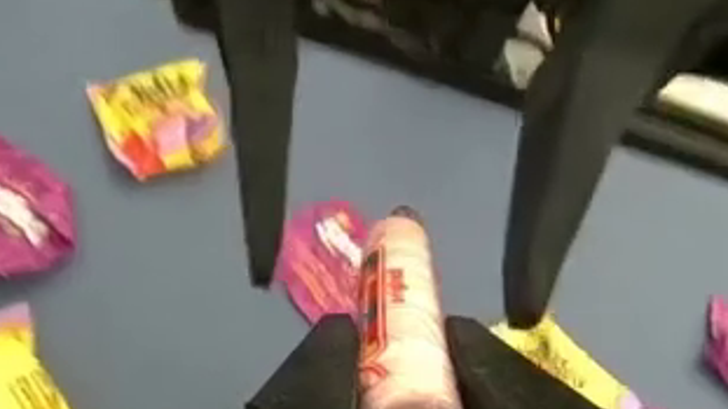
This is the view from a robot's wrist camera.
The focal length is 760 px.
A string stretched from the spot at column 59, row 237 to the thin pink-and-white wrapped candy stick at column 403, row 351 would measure twenty-seven centimetres.
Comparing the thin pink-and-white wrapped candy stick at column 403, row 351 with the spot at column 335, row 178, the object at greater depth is the spot at column 335, row 178.
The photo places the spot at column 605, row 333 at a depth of forty-three centimetres.
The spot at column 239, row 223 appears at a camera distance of thirty-eight centimetres.
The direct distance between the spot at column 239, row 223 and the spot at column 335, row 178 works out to seven centimetres.
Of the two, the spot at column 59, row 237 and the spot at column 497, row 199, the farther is the spot at column 497, row 199.
